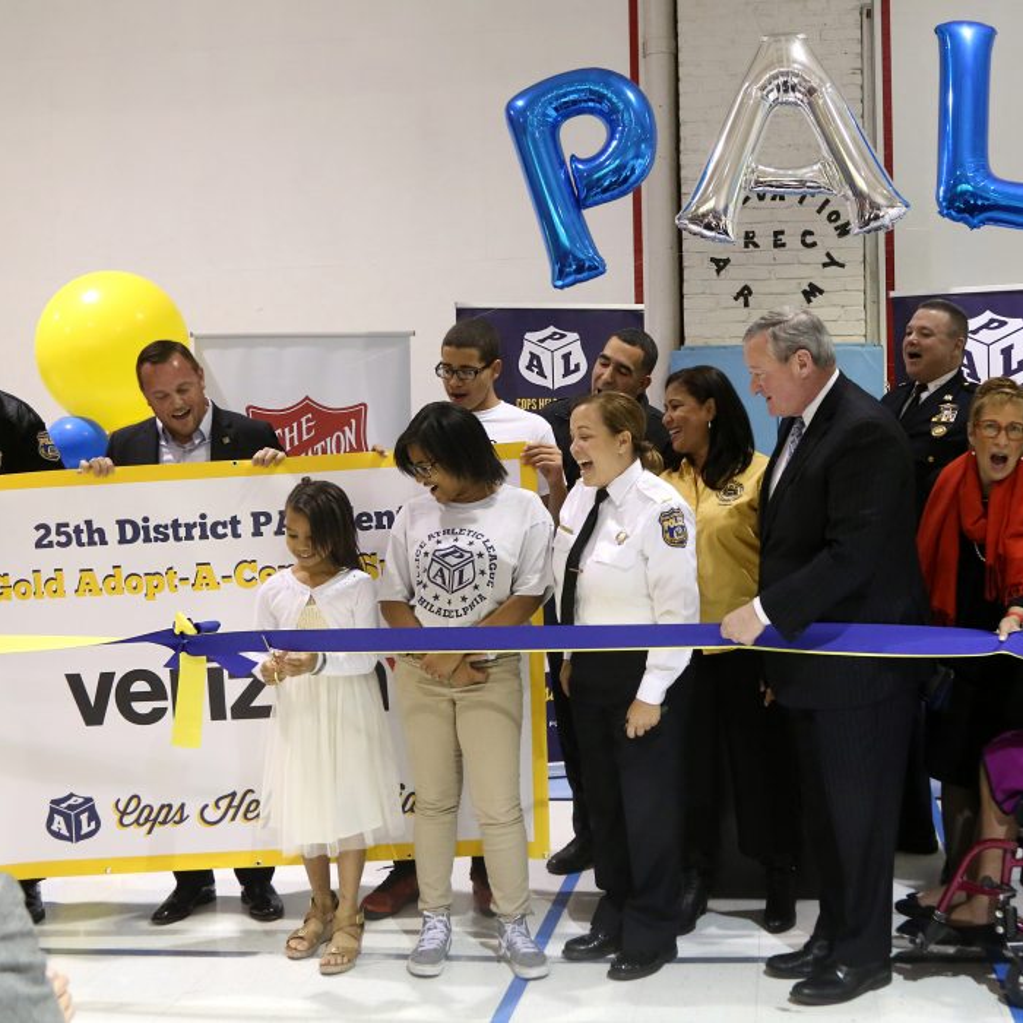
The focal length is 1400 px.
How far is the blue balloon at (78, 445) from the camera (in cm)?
571.9
